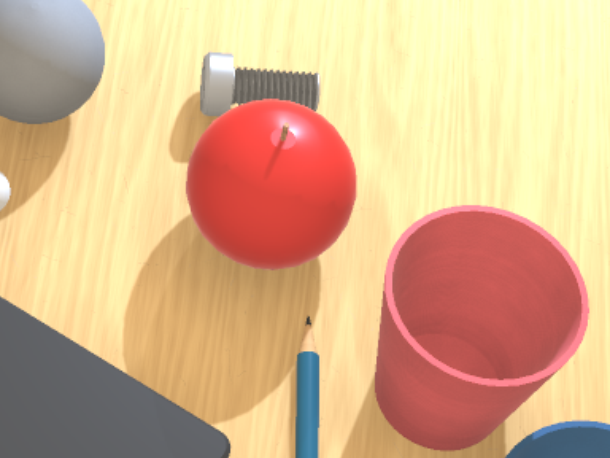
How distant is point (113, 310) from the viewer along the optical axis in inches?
29.44

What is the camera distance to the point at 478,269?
0.729m

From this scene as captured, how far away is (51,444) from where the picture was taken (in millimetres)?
694

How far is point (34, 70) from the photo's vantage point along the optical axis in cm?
74.7

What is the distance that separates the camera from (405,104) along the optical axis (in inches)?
33.07

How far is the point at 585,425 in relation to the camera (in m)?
0.721

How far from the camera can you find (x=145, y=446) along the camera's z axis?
70.1 cm

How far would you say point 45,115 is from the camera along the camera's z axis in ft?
2.513
